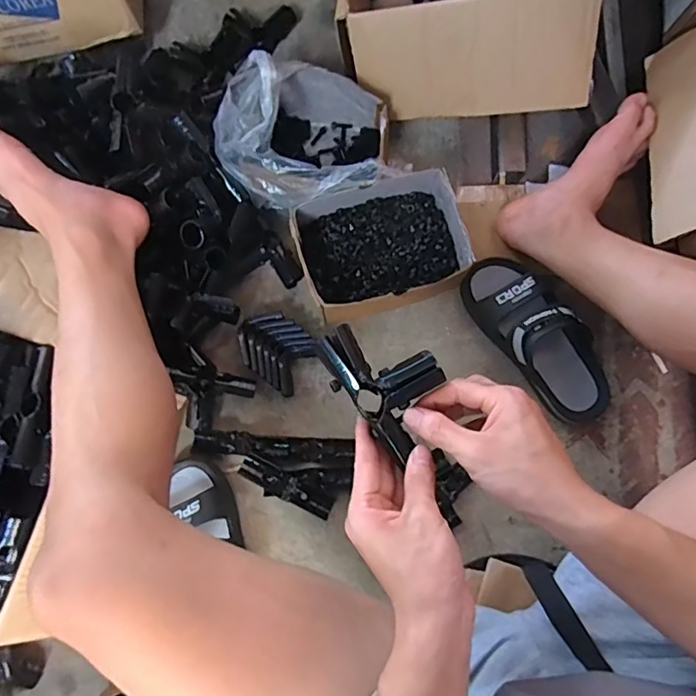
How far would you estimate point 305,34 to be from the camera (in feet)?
2.69

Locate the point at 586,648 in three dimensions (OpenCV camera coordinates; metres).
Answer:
(0.189, 0.239, 0.408)

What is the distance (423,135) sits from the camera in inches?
30.73

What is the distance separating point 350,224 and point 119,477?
0.43 m

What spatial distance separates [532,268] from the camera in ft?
2.35

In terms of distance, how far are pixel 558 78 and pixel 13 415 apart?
0.77 m

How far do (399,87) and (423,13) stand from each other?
0.09 meters

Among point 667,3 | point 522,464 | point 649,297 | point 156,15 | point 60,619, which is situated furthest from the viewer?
point 156,15

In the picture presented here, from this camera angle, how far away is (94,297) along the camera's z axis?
0.55 m

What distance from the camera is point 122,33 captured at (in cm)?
76.0

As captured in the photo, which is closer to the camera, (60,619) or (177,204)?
(60,619)

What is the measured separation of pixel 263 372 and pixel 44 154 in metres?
0.40

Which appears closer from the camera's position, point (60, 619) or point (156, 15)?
point (60, 619)

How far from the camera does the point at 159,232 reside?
676 millimetres

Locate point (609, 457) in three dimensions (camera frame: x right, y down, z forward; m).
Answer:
(0.352, 0.148, 0.691)

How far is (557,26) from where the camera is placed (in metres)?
0.63

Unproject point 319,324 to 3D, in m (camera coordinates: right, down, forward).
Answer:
(-0.040, -0.033, 0.725)

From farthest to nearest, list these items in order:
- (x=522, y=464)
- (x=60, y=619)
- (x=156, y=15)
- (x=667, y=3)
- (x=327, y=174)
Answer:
(x=156, y=15) > (x=667, y=3) > (x=327, y=174) > (x=60, y=619) > (x=522, y=464)

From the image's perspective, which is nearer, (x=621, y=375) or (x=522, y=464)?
(x=522, y=464)

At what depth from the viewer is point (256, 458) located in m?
0.68

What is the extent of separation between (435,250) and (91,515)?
1.672 ft

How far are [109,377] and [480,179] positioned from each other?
1.886 feet

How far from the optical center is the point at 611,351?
28.36 inches
